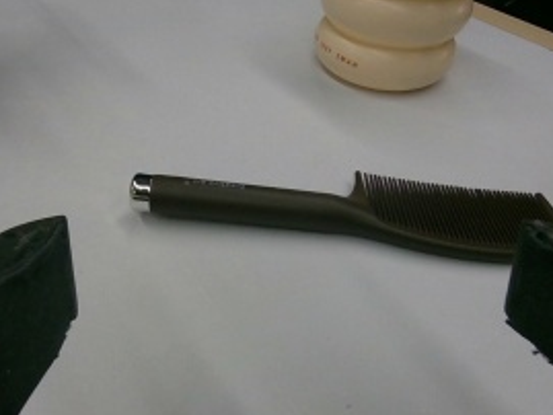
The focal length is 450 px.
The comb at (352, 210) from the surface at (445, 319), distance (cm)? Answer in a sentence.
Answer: The segment joining the comb at (352, 210) and the surface at (445, 319) has a length of 6.2 cm.
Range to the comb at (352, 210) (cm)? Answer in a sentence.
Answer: The comb at (352, 210) has a depth from the camera of 21.5 cm.
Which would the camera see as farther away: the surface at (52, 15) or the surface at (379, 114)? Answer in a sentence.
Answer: Looking at the surface at (52, 15) and the surface at (379, 114), the one further back is the surface at (52, 15).
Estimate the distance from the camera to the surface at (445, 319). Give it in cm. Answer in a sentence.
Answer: Measured from the camera, the surface at (445, 319) is 19.2 cm away.
